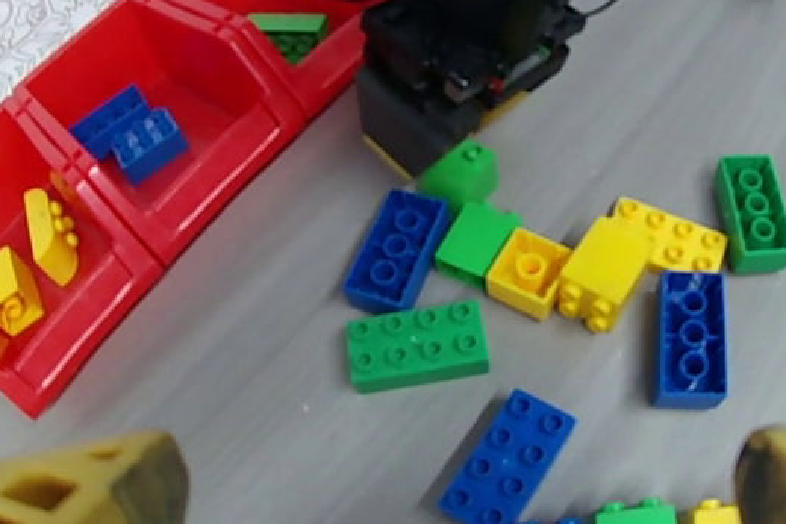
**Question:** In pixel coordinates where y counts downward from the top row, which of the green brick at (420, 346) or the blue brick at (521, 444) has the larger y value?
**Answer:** the blue brick

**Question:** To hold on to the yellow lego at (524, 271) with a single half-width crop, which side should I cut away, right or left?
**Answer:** left

